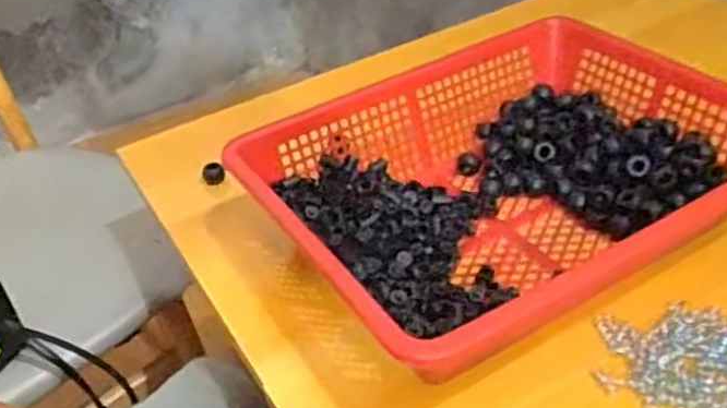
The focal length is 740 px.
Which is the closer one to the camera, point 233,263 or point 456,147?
point 233,263

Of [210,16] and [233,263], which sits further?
[210,16]

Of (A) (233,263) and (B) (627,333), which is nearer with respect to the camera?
(B) (627,333)

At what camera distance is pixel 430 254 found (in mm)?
463

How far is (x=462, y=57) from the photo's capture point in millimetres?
536

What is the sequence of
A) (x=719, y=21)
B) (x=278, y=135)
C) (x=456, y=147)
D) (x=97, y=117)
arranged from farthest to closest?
1. (x=97, y=117)
2. (x=719, y=21)
3. (x=456, y=147)
4. (x=278, y=135)

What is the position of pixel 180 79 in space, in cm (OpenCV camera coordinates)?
(-39.1, -26.7, 155.5)

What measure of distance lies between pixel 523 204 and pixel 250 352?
0.21 metres

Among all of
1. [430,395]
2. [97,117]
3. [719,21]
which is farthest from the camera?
[97,117]

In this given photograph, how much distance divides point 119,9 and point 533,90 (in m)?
1.12

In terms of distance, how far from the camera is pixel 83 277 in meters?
0.67

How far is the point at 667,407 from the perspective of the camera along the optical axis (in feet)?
1.24

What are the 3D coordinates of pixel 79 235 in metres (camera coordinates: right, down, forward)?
(-0.276, 0.030, 0.706)

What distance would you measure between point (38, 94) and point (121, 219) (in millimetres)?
907

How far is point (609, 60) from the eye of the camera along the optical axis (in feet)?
1.77

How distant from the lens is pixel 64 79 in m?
1.46

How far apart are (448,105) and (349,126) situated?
83 mm

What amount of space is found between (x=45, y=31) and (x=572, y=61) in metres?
1.14

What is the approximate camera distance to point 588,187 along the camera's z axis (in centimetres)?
49.3

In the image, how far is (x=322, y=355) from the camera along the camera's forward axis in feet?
1.41

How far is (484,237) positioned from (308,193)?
118 mm

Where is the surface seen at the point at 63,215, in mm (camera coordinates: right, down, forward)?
(-303, 12, 733)

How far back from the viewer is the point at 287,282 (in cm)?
47.7
